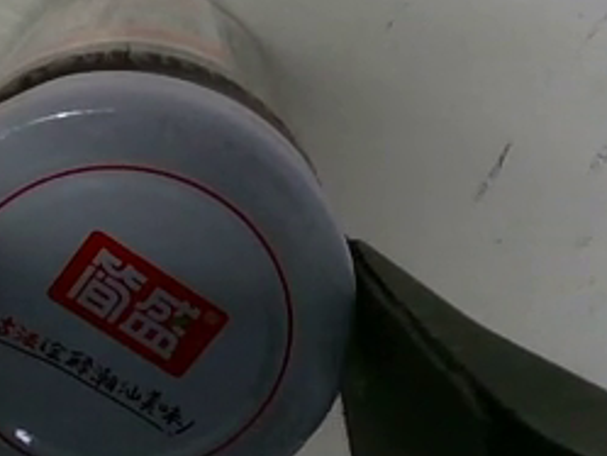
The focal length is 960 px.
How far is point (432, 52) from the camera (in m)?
0.208
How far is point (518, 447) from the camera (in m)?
0.073
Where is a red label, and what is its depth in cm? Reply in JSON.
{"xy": [108, 286], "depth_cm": 11.9}
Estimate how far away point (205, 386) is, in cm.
12.2
